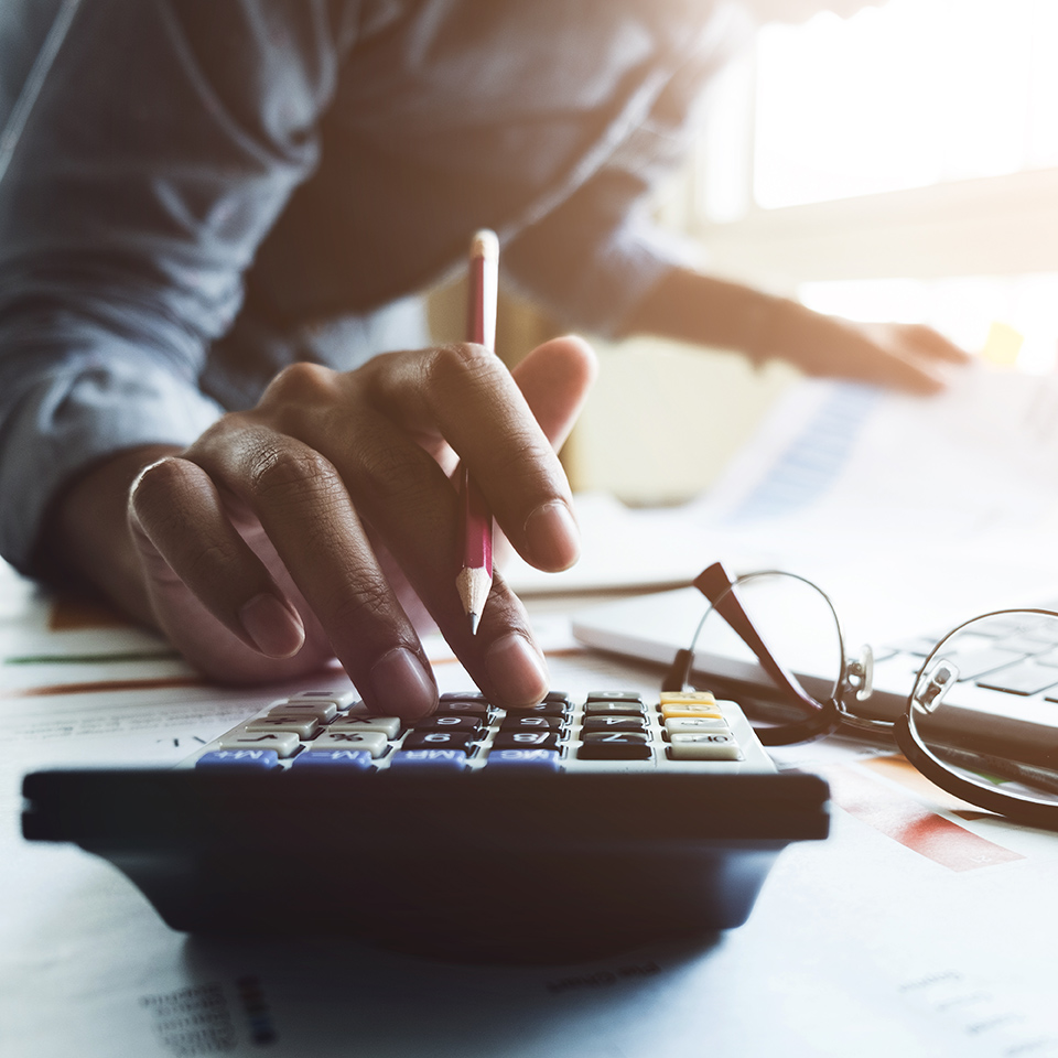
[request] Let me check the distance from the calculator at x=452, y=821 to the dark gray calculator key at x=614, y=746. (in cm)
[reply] Approximately 6 centimeters
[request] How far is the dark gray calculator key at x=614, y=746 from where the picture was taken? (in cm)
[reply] Approximately 28 centimeters
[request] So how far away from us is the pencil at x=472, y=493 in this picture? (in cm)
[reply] Approximately 37 centimeters
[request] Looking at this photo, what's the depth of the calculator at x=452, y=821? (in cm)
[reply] Approximately 24 centimeters
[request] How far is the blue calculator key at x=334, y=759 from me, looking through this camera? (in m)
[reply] Approximately 0.27 meters
